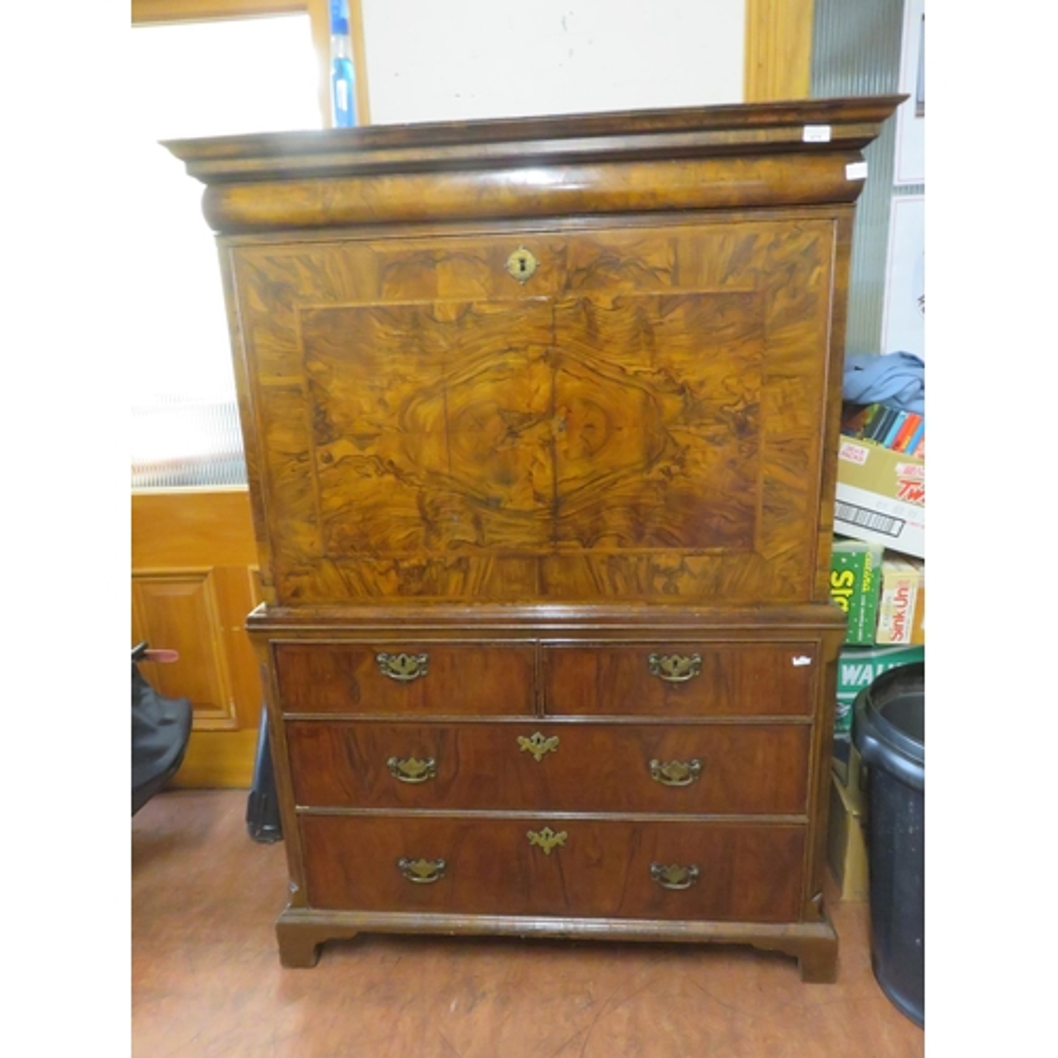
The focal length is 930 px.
Before the grasp: does the stacked box at x=881, y=496 fit within a 0.4 metres grip aperture?
1: No
2: Yes
Answer:
2
Before the grasp: does the walnut secretaire cabinet fit within a 2 metres grip aperture?
1: Yes
2: No
Answer:
1
Now find how far the burl walnut veneer panel at x=544, y=413 is from the cardboard box at x=847, y=841.
1: 0.64 metres
2: 0.36 metres
3: 0.20 metres
4: 1.14 metres
Answer:
4
I'd like the real length of the black plastic bin, please.
1: 2.52 metres
2: 1.25 metres
3: 0.62 metres
4: 5.09 metres
Answer:
3
Can u tell how long the walnut secretaire cabinet is
1: 1.43 metres
2: 0.68 metres
Answer:
1
How long is the burl walnut veneer panel at x=544, y=413 in actual size?
1: 0.97 metres
2: 1.49 metres
Answer:
1
